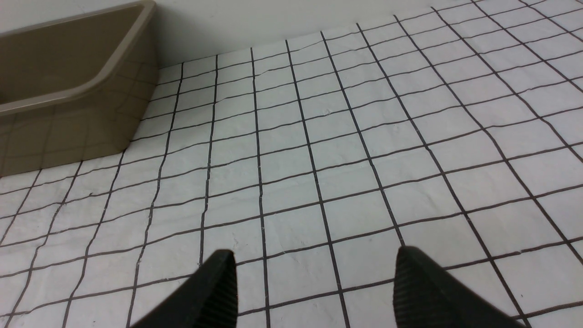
**Where along the depth axis is the box at pixel (64, 104), counting from the camera?
A) 15.1 inches
B) 9.8 inches**
A) 15.1 inches

**The spot at pixel (65, 298) and the spot at pixel (519, 127): which is further from the camera?
A) the spot at pixel (65, 298)
B) the spot at pixel (519, 127)**
B) the spot at pixel (519, 127)

**I want to know how far the spot at pixel (443, 309) is from the camera.
A) 1.0 inches
B) 6.1 inches
C) 1.8 inches
D) 3.3 inches**
D) 3.3 inches

**Which is closer: the spot at pixel (441, 262), the spot at pixel (33, 278)?
A) the spot at pixel (33, 278)
B) the spot at pixel (441, 262)**
B) the spot at pixel (441, 262)

**Could you estimate how far the spot at pixel (554, 121) is from the camera?
A) 32.7 inches
B) 49.6 inches
C) 21.6 inches
D) 14.3 inches**
D) 14.3 inches

**How far away does the spot at pixel (48, 258) sit from the point where this was shot?
A) 8.0 inches
B) 13.7 inches**
B) 13.7 inches

